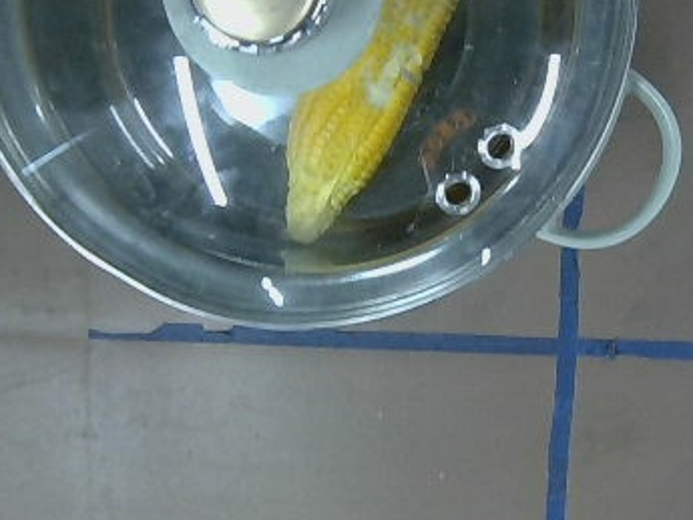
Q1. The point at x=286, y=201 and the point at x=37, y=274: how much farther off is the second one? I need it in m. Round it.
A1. roughly 0.10 meters

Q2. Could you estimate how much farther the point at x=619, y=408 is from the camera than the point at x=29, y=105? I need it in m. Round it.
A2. roughly 0.13 meters

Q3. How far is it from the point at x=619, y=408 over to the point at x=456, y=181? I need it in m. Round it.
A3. roughly 0.22 meters

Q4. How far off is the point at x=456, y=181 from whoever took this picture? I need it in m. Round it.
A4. roughly 0.32 meters

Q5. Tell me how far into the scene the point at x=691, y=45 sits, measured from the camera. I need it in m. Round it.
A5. roughly 0.45 meters

